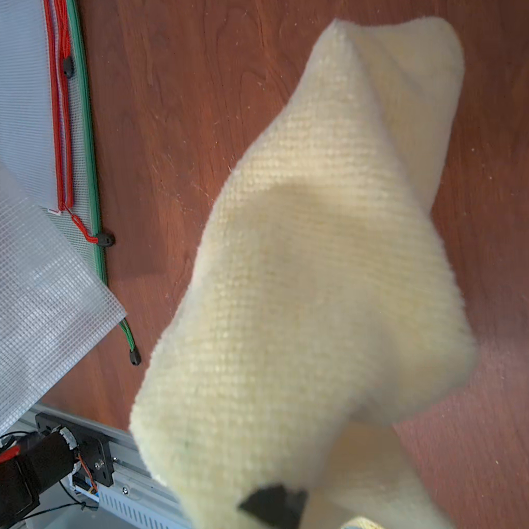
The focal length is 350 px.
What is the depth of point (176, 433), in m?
0.07
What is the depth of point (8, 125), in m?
0.46
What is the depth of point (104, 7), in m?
0.33
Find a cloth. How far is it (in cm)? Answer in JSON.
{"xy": [316, 339], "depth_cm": 7.1}
